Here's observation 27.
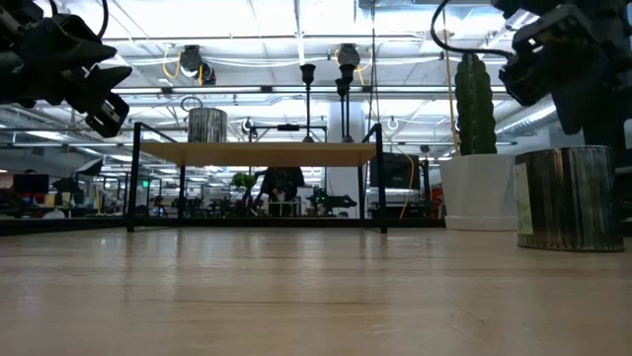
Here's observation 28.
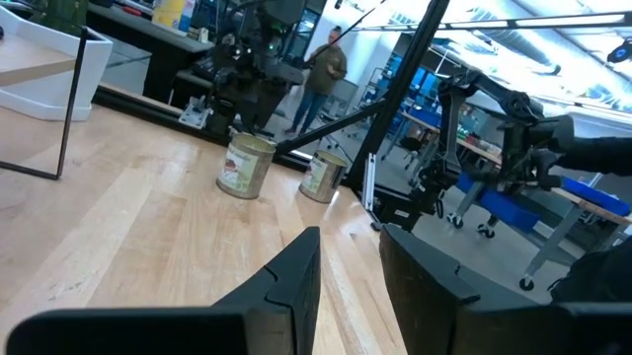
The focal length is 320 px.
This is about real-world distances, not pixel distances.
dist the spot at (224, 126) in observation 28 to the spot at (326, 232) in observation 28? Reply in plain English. They're about 35.5cm apart.
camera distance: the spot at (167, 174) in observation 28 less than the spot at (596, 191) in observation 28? yes
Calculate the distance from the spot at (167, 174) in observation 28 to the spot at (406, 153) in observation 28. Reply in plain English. Looks like 484.2cm.
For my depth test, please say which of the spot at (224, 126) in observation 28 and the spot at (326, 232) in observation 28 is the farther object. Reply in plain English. Looks like the spot at (224, 126) in observation 28.
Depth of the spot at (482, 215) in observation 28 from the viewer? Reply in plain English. About 414.3cm from the camera.
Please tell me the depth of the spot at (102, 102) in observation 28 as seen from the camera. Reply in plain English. It's roughly 64.6cm from the lens.
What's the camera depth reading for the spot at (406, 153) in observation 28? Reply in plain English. 504.2cm or so.
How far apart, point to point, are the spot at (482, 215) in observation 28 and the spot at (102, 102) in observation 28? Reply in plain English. The distance is about 438.6cm.
